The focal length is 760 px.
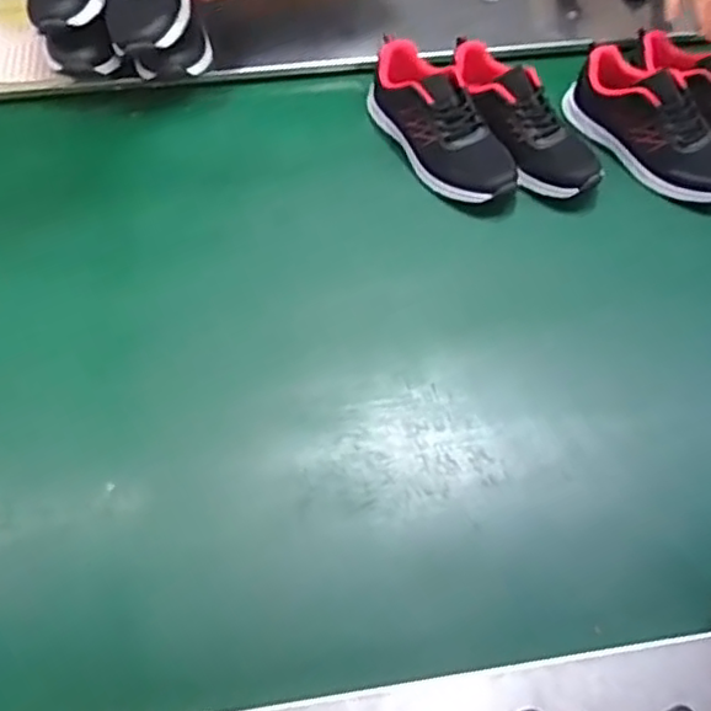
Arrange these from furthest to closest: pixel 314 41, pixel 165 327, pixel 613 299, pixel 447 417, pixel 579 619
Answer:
pixel 314 41 → pixel 613 299 → pixel 165 327 → pixel 447 417 → pixel 579 619

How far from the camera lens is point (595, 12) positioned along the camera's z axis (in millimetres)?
1284

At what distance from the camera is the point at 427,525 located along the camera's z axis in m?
0.70

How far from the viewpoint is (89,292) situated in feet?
2.78

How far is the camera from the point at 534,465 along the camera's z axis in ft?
2.37

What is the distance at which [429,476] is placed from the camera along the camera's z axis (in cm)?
72.2

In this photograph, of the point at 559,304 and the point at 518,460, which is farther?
the point at 559,304

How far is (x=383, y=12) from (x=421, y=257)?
48.6 cm

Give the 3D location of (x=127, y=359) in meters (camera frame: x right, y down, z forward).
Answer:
(-0.254, 0.004, 0.840)

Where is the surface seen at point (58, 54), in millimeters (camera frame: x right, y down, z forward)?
(-375, -380, 941)

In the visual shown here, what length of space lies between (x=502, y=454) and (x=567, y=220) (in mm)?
339

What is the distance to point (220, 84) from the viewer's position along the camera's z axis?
1.01 m

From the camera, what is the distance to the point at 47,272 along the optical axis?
2.789 feet

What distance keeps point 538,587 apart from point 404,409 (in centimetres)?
20.5

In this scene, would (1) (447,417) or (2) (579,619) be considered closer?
(2) (579,619)

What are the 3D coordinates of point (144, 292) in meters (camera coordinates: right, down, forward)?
(-0.236, -0.071, 0.844)

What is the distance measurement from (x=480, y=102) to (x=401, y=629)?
1.982ft

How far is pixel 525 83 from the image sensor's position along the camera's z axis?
91.0cm

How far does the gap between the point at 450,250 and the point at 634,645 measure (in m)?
0.47

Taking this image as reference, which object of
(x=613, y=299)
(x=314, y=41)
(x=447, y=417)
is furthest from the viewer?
(x=314, y=41)

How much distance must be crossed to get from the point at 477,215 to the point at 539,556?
42.0 centimetres

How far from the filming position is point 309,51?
3.938 ft

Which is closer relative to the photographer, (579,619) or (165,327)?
(579,619)
